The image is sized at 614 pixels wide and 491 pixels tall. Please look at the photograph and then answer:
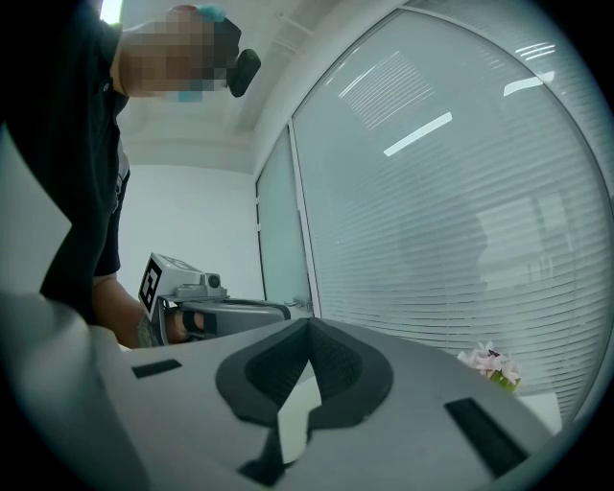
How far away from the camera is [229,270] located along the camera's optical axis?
4.541 ft

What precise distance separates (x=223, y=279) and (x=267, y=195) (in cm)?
96.7

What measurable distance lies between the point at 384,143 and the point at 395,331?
2.147 ft

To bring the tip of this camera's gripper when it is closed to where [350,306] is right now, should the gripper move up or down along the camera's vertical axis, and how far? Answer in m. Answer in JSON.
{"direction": "down", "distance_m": 0.208}

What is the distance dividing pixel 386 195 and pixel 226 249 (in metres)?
1.503

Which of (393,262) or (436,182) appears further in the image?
(393,262)

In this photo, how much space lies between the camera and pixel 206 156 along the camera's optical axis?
1518 millimetres

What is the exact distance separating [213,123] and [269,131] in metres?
1.319

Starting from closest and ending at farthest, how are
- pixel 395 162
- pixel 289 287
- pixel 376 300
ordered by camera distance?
pixel 395 162
pixel 376 300
pixel 289 287

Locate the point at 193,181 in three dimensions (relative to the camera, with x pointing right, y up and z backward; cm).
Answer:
(-132.3, 71.7, -132.6)

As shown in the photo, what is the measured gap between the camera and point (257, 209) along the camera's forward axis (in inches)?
65.80

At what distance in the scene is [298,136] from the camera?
0.878 metres

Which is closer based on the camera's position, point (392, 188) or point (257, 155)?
point (392, 188)

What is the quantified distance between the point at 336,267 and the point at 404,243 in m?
0.310

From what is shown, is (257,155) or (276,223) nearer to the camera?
(276,223)

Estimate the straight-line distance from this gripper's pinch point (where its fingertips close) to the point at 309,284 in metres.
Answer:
0.685

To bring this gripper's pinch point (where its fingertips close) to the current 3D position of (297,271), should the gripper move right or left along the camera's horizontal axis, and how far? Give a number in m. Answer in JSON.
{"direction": "left", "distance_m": 0.061}

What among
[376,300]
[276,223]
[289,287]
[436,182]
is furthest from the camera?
[276,223]

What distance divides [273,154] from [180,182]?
1116 mm

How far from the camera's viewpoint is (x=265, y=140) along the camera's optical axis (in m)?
1.380

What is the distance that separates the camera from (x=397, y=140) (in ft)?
1.234

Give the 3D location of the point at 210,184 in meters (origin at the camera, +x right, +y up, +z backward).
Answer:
(-1.150, 0.699, -1.438)

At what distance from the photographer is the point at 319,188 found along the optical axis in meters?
0.714

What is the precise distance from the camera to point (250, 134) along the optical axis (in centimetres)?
196.0

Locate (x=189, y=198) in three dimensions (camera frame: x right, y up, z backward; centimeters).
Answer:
(-129.7, 49.2, -127.6)

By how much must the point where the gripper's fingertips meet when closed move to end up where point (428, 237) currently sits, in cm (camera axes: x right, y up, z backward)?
(33.9, 7.2, -23.0)

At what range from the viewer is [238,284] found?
140.2 cm
